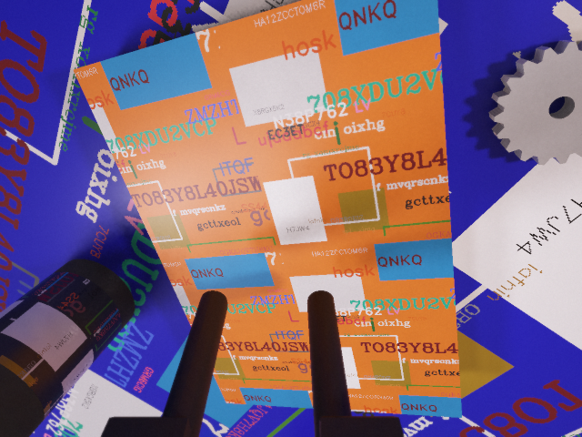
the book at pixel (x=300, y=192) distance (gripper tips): 4.8 centimetres
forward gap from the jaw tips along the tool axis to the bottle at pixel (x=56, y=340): 2.7 centimetres
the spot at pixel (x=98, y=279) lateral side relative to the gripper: Left
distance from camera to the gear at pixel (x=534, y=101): 13.5 centimetres
